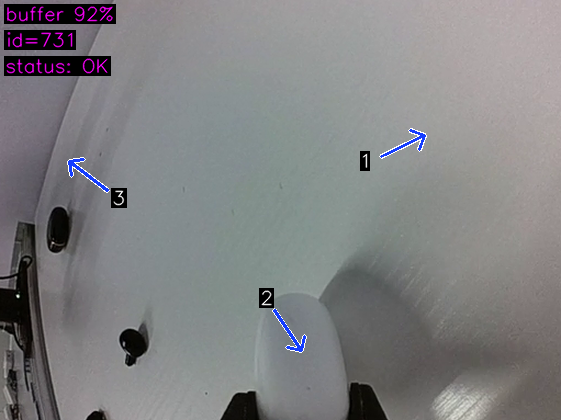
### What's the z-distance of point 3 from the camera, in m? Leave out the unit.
0.480

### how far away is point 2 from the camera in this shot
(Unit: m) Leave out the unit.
0.085

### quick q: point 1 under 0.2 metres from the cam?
Yes.

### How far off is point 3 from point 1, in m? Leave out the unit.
0.509

